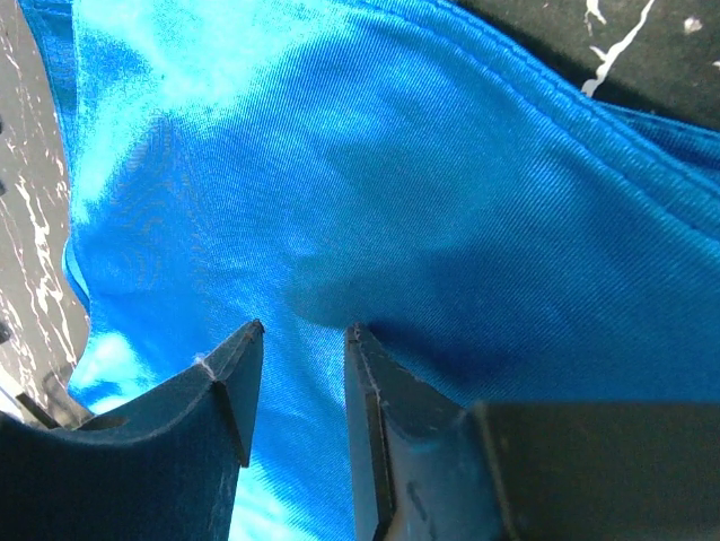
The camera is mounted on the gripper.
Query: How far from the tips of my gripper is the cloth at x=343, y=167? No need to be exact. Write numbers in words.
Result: five centimetres
